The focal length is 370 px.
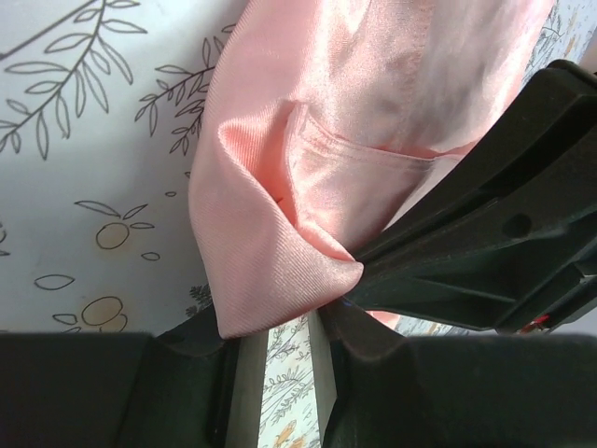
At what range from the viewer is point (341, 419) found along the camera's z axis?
62mm

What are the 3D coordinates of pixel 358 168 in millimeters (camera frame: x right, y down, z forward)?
(30, -26, 164)

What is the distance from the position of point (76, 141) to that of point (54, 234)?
23mm

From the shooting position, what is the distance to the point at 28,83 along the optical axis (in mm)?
71

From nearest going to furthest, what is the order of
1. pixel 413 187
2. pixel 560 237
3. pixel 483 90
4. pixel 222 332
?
pixel 222 332 < pixel 560 237 < pixel 413 187 < pixel 483 90

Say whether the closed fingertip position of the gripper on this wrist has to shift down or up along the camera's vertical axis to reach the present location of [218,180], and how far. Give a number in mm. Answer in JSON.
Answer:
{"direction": "up", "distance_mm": 31}

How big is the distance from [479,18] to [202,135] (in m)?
0.176

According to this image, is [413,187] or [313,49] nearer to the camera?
[313,49]

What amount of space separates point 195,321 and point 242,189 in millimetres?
38

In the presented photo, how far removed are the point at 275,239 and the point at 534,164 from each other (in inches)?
3.90

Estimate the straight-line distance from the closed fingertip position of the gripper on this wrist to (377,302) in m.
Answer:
0.045

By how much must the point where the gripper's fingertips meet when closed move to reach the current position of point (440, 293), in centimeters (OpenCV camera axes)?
(6.9, 1.2, 1.5)

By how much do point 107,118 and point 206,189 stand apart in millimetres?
31

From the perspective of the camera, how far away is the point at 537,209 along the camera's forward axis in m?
0.121

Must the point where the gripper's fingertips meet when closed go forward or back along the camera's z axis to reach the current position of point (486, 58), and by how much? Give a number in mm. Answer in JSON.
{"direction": "forward", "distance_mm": 66}

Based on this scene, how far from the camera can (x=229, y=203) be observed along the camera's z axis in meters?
0.104

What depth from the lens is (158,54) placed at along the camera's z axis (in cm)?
8.6

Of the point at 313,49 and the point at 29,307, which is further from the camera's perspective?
the point at 313,49

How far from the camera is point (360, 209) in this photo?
0.584 ft

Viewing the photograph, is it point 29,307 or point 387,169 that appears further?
point 387,169

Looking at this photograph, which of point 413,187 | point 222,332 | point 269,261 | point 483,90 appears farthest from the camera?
point 483,90

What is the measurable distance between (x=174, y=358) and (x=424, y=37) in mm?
175

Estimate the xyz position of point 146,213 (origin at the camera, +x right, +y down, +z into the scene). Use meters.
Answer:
(-0.040, -0.004, 0.102)

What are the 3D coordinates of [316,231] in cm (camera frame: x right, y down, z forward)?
(0.9, 0.2, 13.2)

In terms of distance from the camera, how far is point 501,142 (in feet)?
0.447

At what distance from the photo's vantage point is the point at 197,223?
4.17 inches

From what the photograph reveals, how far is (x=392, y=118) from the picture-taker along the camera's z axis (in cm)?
17.0
